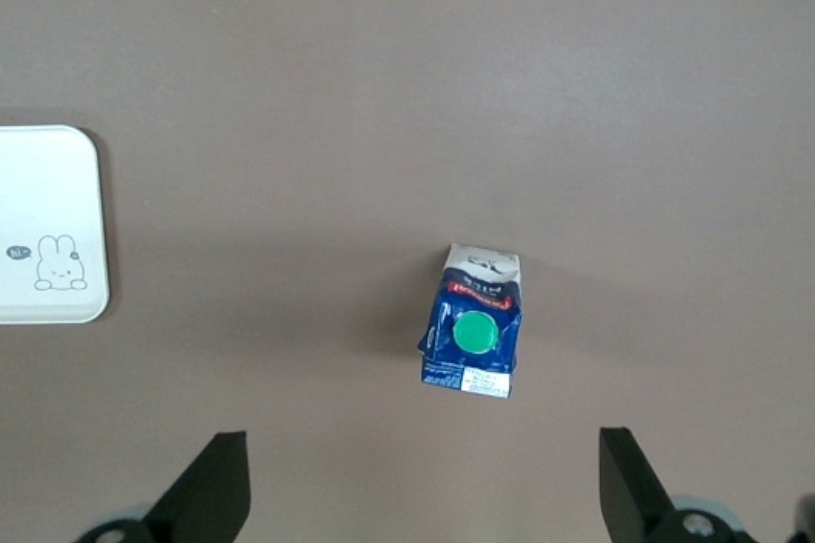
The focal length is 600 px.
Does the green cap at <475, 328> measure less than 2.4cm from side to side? no
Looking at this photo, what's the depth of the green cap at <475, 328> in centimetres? 46.5cm
